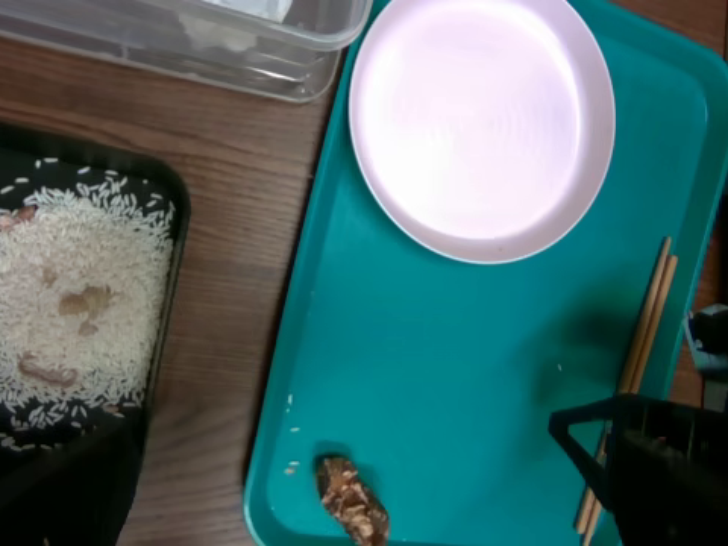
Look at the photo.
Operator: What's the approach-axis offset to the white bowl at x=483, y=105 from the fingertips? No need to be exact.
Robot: Estimated 27 cm.
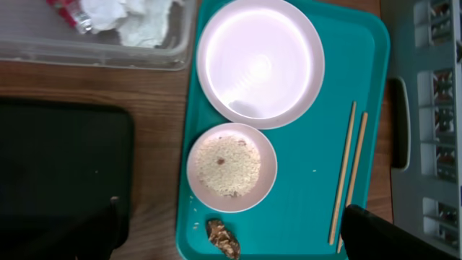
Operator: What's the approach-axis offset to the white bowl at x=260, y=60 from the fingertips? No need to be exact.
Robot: Estimated 29 cm.
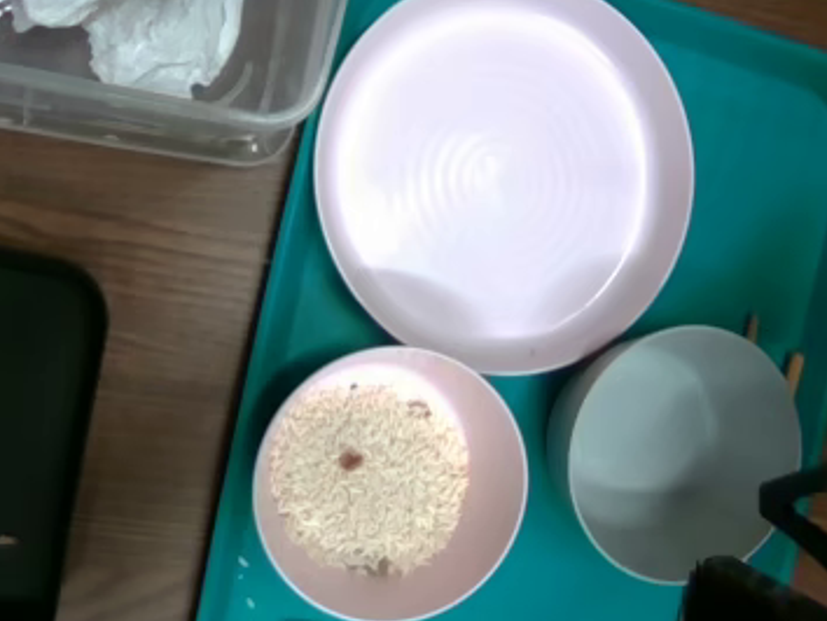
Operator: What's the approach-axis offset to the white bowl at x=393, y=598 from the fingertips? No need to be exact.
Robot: Estimated 18 cm.
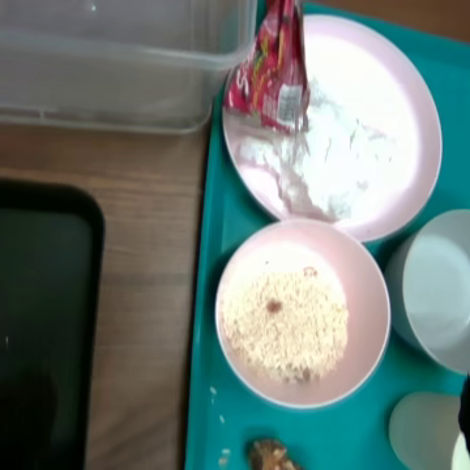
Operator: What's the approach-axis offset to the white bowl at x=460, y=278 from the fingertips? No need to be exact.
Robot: Estimated 24 cm.
